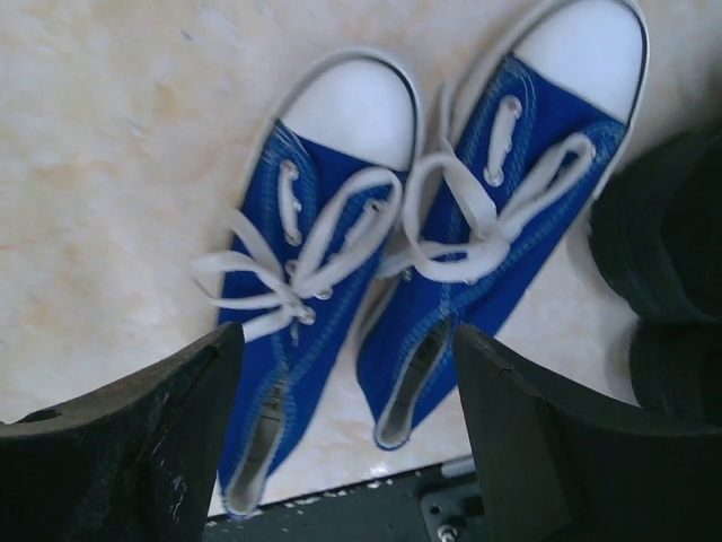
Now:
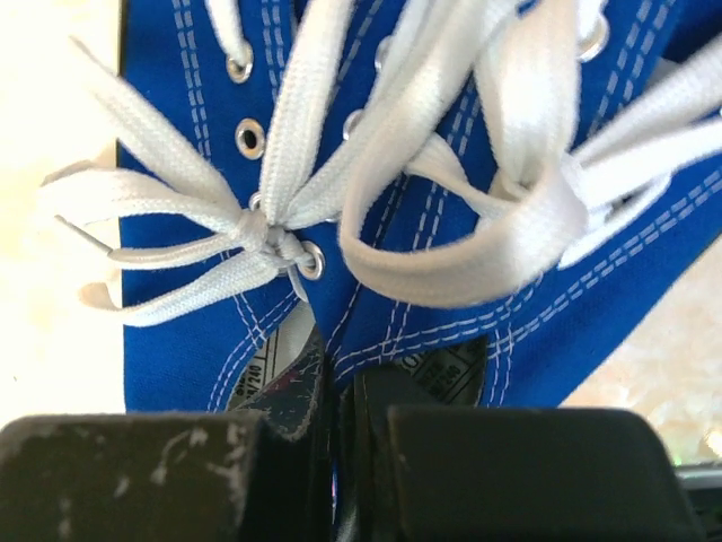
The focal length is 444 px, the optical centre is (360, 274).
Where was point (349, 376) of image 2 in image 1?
on the gripper
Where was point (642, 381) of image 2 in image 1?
hidden
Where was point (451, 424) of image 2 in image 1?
on the gripper
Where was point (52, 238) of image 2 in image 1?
[138, 335]
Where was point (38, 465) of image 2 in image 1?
on the gripper
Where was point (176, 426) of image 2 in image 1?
on the gripper
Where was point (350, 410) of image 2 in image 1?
on the gripper
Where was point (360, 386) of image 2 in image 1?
on the gripper
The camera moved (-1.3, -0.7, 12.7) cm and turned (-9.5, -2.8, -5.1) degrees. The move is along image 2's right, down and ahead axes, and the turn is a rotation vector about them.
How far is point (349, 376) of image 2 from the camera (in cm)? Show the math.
In image 1: it moves with the camera, so can't triangulate
Depth by eye: about 9.9 cm
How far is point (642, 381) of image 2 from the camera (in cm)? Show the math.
In image 1: hidden, so can't triangulate
Depth by eye: about 17.3 cm
